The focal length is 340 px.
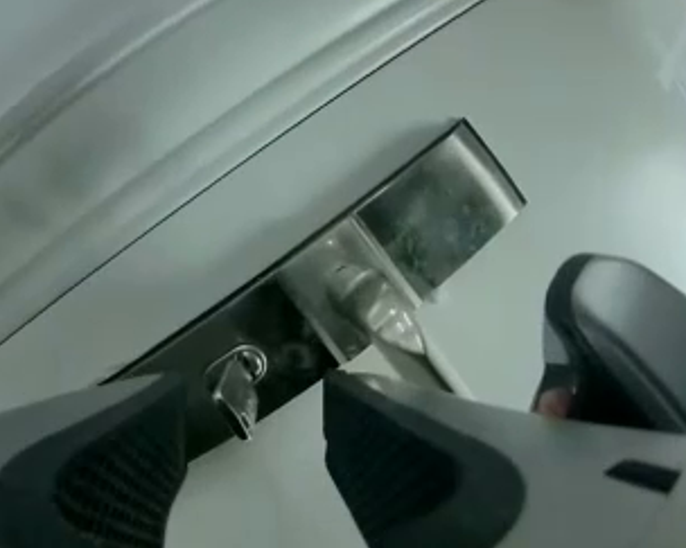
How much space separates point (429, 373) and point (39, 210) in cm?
25.2

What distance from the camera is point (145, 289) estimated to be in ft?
0.558

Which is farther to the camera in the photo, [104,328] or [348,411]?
[104,328]

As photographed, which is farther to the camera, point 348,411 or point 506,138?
point 506,138

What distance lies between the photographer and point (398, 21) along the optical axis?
0.194 m

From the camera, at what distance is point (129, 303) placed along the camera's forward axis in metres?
0.168

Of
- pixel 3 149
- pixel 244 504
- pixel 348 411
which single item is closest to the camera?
pixel 348 411

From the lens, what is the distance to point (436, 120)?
20.5 centimetres

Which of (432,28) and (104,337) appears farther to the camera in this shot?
(432,28)

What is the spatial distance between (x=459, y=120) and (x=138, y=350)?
24.0 cm

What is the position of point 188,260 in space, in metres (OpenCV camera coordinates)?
(-0.084, -0.006, 0.175)

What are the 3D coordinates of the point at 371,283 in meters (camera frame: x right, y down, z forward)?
(0.015, 0.005, 0.187)

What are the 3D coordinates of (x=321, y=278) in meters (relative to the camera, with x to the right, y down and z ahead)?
(-0.011, 0.003, 0.185)

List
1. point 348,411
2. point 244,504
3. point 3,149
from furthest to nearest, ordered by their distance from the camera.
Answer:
point 244,504
point 3,149
point 348,411

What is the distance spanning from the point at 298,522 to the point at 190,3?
1.081 feet

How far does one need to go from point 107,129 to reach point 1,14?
0.575 ft

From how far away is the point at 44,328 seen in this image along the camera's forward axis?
15.6 centimetres

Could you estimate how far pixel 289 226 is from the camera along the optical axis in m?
0.187

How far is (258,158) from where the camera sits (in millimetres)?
182

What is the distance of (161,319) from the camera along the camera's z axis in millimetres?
173

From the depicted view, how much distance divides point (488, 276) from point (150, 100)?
23.0cm

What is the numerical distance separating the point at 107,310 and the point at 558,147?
0.320 metres

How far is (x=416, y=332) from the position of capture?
20.9 centimetres
